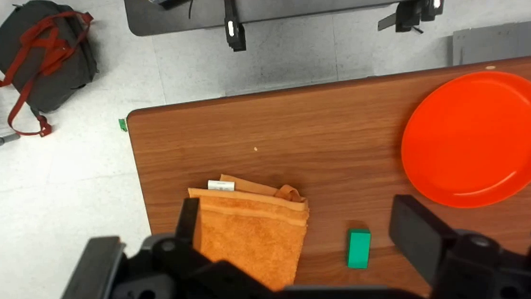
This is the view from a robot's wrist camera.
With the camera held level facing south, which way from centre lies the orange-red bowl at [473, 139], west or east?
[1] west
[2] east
[1]
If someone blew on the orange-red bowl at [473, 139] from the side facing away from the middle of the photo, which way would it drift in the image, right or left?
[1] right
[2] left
[2]
